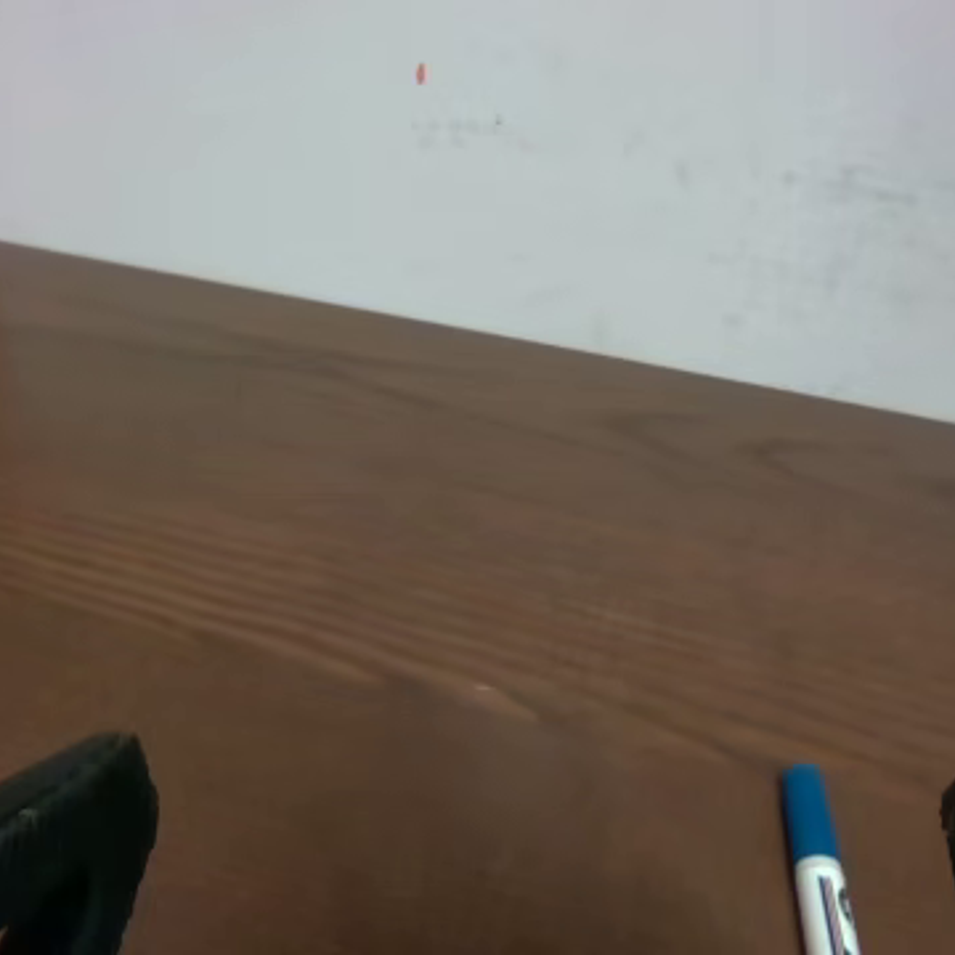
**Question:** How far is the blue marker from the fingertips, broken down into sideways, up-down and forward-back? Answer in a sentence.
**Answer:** The blue marker is 8.4 cm right, 15.5 cm down and 10.3 cm forward.

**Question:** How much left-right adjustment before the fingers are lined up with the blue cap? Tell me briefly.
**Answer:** 8.7 cm right to line up with the blue cap.

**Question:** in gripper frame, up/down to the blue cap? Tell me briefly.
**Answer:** Looks like 15.4 cm down.

